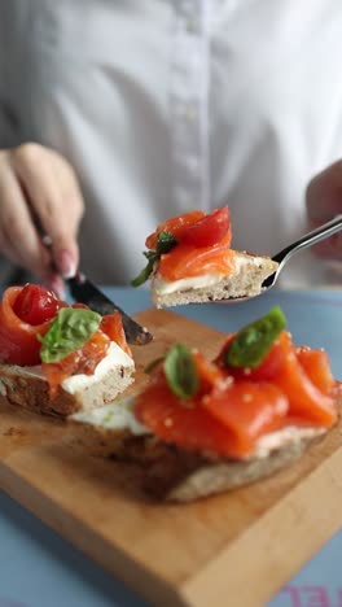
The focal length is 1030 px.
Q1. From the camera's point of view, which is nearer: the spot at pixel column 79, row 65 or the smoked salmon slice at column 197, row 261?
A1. The smoked salmon slice at column 197, row 261, I think.

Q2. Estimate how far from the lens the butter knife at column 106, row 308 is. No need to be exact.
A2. Roughly 0.64 m.

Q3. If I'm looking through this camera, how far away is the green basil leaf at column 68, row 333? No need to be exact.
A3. Roughly 0.54 m.

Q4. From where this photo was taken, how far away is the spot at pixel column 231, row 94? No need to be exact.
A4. Looks like 0.71 m.

